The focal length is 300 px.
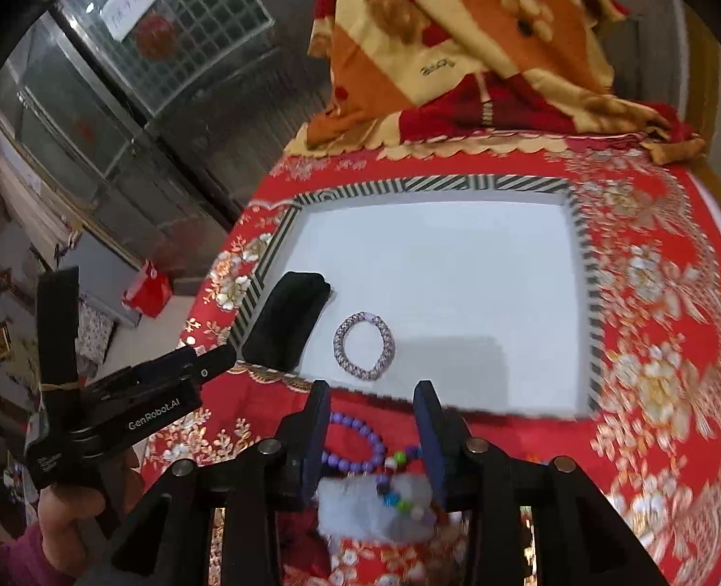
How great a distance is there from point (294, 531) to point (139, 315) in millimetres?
2964

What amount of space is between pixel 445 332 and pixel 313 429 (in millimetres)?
172

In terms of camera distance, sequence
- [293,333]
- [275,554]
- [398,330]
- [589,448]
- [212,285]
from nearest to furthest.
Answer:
[275,554]
[589,448]
[398,330]
[293,333]
[212,285]

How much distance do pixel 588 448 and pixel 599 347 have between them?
0.07 meters

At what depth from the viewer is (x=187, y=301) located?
196.9cm

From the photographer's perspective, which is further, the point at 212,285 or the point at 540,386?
the point at 212,285

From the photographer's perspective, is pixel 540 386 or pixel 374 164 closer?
pixel 540 386

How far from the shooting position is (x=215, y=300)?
388 mm

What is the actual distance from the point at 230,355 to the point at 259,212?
1.064ft

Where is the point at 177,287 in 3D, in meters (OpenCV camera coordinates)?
(-1.509, -0.073, 2.115)

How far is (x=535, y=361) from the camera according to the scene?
0.20 m

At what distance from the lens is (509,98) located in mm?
353

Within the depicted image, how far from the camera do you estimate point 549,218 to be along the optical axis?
9.98 inches

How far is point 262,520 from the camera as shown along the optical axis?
0.158 ft

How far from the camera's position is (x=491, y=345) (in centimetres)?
21.6

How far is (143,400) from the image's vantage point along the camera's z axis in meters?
0.11

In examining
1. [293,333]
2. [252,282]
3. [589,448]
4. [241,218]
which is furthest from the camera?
[241,218]

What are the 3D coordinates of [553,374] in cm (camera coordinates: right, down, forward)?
(14.6, 5.9, 18.3)

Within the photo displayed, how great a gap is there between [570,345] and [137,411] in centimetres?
29.0

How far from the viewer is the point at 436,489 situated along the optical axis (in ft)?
0.23

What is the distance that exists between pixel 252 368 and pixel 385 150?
1.178 feet

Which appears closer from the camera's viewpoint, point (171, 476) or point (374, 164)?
point (171, 476)

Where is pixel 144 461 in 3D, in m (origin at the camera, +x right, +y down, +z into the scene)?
(-0.313, 0.232, 0.287)
